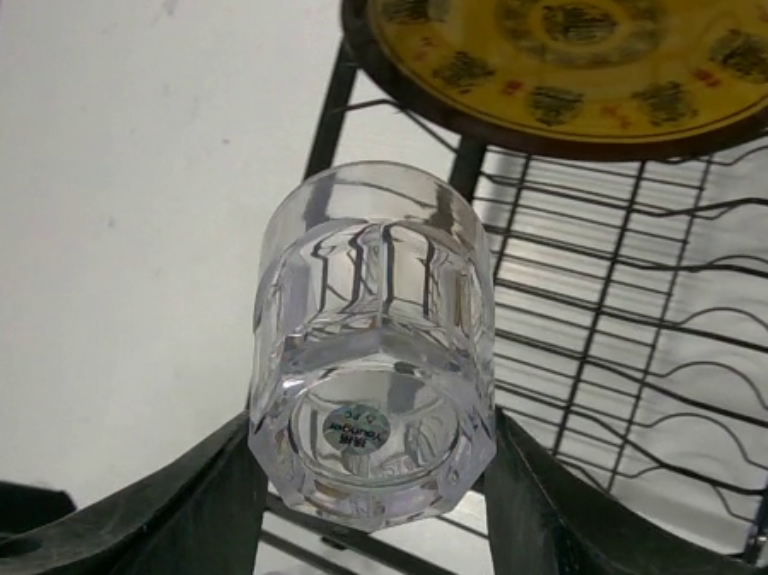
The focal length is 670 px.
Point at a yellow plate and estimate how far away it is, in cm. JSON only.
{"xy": [591, 33], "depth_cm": 22.2}
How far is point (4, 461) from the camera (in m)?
0.721
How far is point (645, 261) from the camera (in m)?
0.447
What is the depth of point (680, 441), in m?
0.437
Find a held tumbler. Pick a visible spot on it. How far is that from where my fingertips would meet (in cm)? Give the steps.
Where the fingertips would meet: pixel (374, 427), depth ≈ 14.9 cm
Held tumbler: pixel (372, 350), depth ≈ 12.3 cm
Forward = object depth − fingertip depth = 12.3 − 14.9 = -2.6 cm
Right of the fingertips ≈ 0.1 cm
Down from the fingertips ≈ -1.7 cm
Straight-line distance = √(forward² + right² + down²) = √((-2.6)² + 0.1² + (-1.7)²) = 3.1 cm
